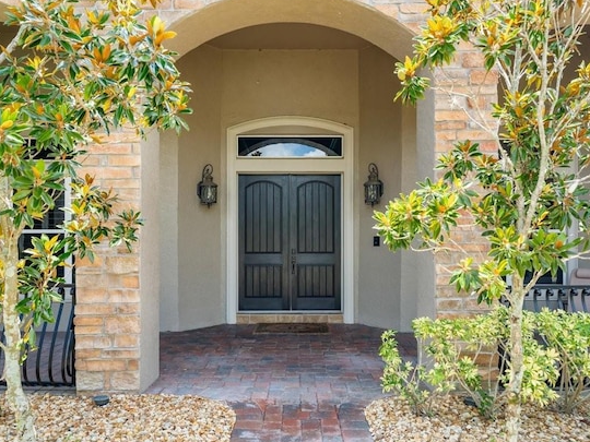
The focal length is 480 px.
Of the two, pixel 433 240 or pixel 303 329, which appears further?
pixel 303 329

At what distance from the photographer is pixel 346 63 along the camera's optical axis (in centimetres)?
667

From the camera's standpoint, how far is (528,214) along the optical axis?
2.47 meters

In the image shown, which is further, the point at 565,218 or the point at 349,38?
the point at 349,38

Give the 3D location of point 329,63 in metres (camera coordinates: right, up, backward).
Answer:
(0.48, 2.21, -6.68)

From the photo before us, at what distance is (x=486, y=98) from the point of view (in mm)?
3710

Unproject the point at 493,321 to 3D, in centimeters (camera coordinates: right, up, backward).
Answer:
(137, -69, -329)

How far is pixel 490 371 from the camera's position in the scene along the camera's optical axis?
3622mm

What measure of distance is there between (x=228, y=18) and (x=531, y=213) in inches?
116

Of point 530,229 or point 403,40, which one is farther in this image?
point 403,40

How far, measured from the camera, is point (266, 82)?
6708 millimetres

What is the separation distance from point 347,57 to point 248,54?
1396 mm

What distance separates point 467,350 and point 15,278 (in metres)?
3.11

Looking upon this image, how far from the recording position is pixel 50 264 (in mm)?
2386

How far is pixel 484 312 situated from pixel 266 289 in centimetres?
374

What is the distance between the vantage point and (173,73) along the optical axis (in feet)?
7.64

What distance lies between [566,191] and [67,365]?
3883 millimetres

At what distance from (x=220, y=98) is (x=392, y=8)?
11.3 ft

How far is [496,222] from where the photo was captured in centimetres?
261

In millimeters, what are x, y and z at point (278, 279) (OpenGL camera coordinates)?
(-246, -854, -6909)

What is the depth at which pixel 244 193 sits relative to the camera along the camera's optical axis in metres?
6.88

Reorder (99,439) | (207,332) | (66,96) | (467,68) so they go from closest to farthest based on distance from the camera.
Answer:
(66,96), (99,439), (467,68), (207,332)

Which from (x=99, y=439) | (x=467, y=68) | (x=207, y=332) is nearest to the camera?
(x=99, y=439)
